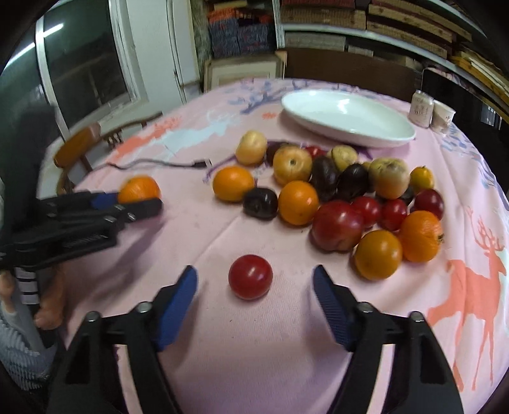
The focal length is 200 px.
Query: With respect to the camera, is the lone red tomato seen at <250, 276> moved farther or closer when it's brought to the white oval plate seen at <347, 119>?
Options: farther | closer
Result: farther
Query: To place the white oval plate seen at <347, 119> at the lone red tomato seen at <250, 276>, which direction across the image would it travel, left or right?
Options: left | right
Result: left
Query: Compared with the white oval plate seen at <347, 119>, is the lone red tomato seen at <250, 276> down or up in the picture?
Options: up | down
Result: down
